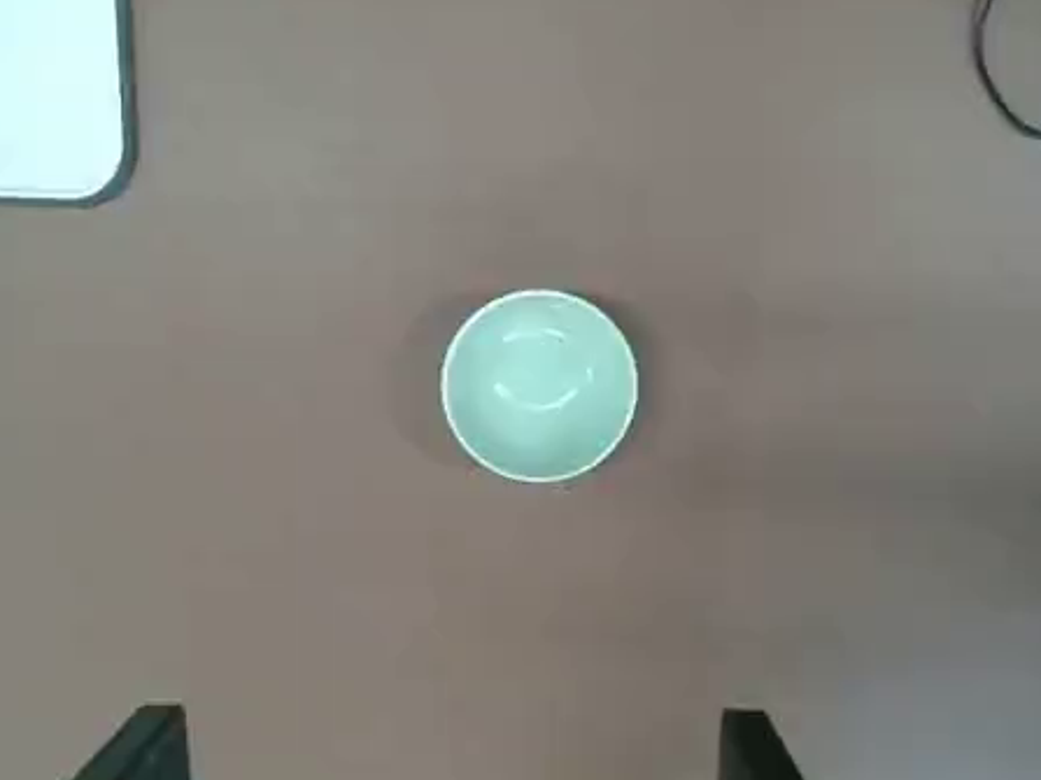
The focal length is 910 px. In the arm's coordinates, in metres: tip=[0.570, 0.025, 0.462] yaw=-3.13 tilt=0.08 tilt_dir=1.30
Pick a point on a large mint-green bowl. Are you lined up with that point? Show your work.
Large mint-green bowl: at (536, 371)
Going straight down, the gripper lands at: (520, 374)
Gap right in the image ≈ 0.011 m
Gap up in the image ≈ 0.002 m
Image right, in the arm's axes = (cos(yaw), sin(yaw)) = (cos(-3.13), sin(-3.13)) = (-1.000, -0.012)
Image up, in the arm's axes = (-sin(yaw), cos(yaw)) = (0.012, -1.000)
Move = gap right × image right + gap up × image up = 0.011 × (-1.000, -0.012) + 0.002 × (0.012, -1.000) = (-0.011, -0.002) m
New position = tip + move = (0.570, 0.025) + (-0.011, -0.002) = (0.559, 0.023) m
Distance to move = √((-0.011)² + (-0.002)²) = 0.011 m
Lined up (within 0.02 m)? 0.011 < 0.02, so yes
